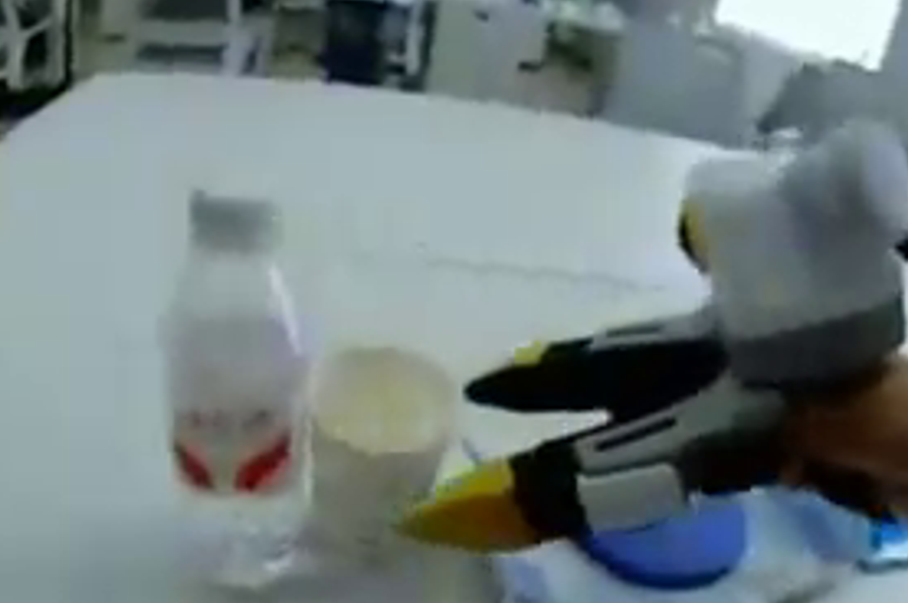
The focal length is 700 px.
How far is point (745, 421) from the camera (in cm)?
20.5
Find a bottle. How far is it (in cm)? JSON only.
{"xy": [234, 345], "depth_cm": 22.4}
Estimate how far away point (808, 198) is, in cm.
18.3
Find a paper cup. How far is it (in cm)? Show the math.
Pixel: (388, 404)
Endpoints: (379, 546), (385, 350)
Size in the image = sqrt((385 - 379)^2 + (546 - 350)^2) = 196 px
Actual size ≈ 8.8 cm
Depth = focal length * actual size / size in the image = 700 * 8.8 / 196 = 31.4 cm
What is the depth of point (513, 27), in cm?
285.6
